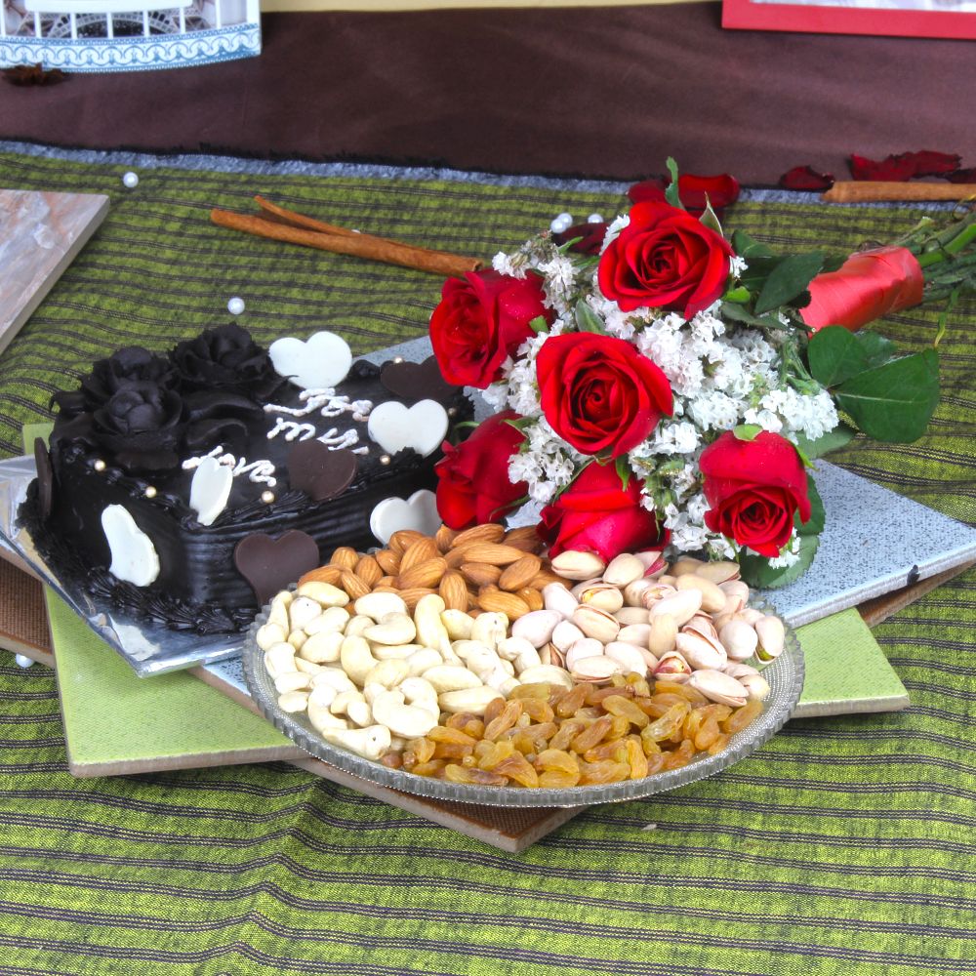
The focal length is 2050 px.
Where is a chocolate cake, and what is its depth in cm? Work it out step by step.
Pixel: (232, 469)
Endpoints: (33, 520), (470, 411)
Size in the image = sqrt((470 - 33)^2 + (520 - 411)^2) = 450 px
Real size: about 17.9 cm
Distance from the camera = focal length * real size / size in the image = 2050 * 17.9 / 450 = 81.5 cm
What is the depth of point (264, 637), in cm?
72.5
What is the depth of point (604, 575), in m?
0.754
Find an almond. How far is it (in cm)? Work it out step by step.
Pixel: (493, 553)
Endpoints: (465, 551), (524, 554)
Size in the image = sqrt((524 - 465)^2 + (554 - 551)^2) = 59 px
Real size: about 2.2 cm
Distance from the camera = focal length * real size / size in the image = 2050 * 2.2 / 59 = 76.4 cm
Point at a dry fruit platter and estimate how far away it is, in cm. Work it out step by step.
Pixel: (521, 669)
Endpoints: (244, 657), (802, 676)
Size in the image = sqrt((802 - 244)^2 + (676 - 657)^2) = 558 px
Real size: about 19.3 cm
Distance from the camera = focal length * real size / size in the image = 2050 * 19.3 / 558 = 70.9 cm
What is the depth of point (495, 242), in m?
1.159
